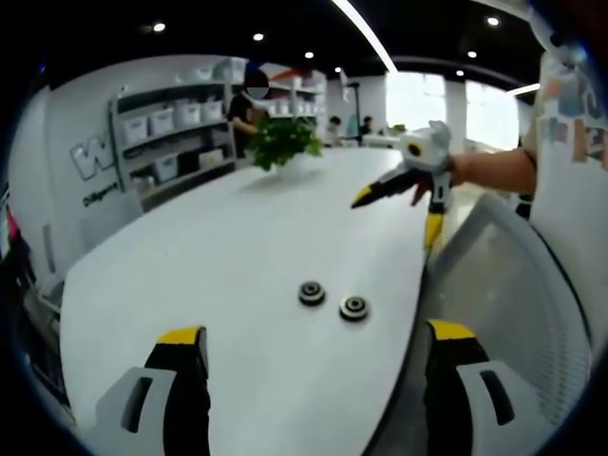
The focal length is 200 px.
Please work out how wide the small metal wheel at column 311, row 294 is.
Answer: 4.0cm
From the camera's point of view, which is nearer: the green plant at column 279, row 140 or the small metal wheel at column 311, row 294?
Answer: The small metal wheel
